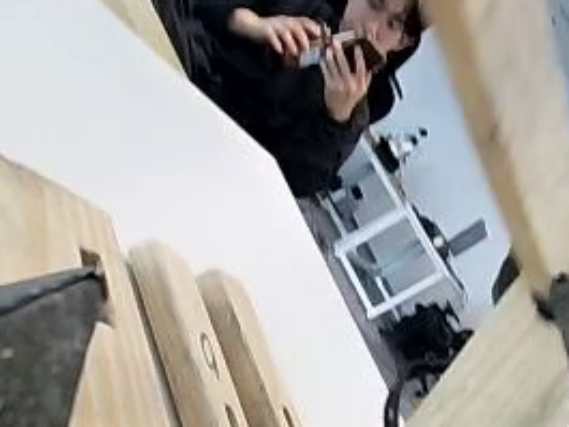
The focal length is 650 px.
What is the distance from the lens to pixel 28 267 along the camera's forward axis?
0.777 feet

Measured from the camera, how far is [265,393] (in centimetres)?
36.2

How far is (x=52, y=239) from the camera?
10.24 inches

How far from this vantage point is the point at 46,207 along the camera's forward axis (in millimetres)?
267

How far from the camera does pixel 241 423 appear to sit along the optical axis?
1.026 ft

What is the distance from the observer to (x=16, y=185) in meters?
0.26

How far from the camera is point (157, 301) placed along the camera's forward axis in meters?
0.33

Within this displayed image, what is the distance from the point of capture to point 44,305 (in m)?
0.08

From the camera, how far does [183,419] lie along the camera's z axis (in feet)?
0.97
